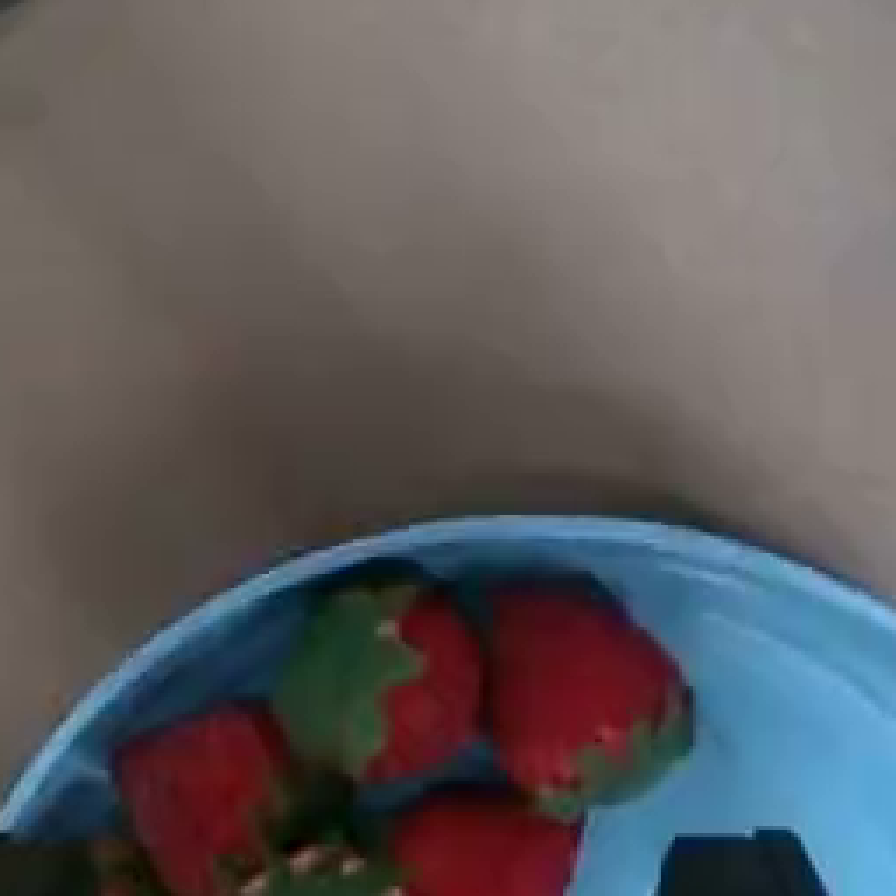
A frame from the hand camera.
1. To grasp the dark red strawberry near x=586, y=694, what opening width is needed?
3.0 centimetres
